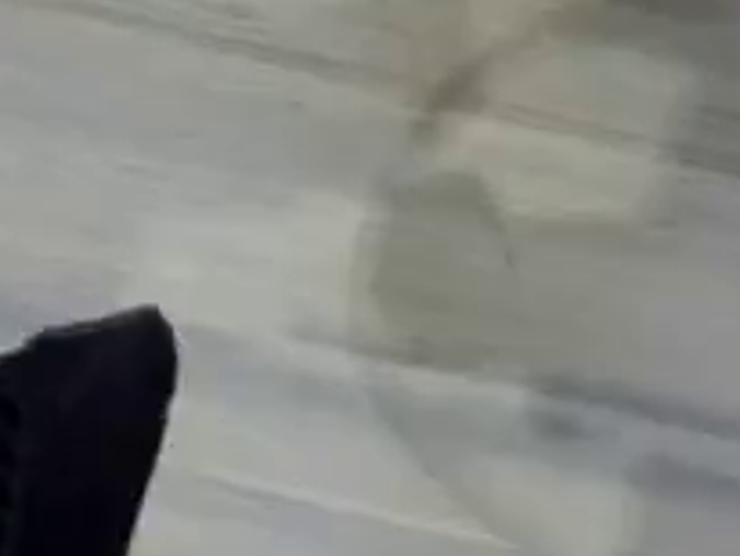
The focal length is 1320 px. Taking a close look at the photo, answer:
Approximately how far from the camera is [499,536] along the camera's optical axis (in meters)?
0.46

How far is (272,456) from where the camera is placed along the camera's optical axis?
0.47 m

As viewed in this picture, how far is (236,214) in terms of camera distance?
0.45 meters

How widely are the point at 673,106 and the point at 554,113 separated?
40 millimetres

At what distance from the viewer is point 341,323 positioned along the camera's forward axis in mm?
456

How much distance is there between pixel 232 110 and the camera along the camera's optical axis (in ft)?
1.47

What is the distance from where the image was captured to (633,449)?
1.487ft

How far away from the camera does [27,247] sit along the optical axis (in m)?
0.46

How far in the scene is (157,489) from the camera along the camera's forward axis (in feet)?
1.55

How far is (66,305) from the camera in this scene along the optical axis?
1.522 feet

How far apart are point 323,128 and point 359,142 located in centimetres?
1.3

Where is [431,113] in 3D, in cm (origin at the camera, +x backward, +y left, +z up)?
(-44.1, -2.1, 5.5)

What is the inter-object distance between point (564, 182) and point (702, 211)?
0.05 metres

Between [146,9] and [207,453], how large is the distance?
154 mm

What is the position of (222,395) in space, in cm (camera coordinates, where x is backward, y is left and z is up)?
(-46.4, 5.1, -4.0)

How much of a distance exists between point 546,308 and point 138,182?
0.14 metres

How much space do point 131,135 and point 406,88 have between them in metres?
0.09

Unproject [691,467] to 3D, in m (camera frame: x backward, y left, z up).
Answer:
(-0.452, -0.111, -0.066)
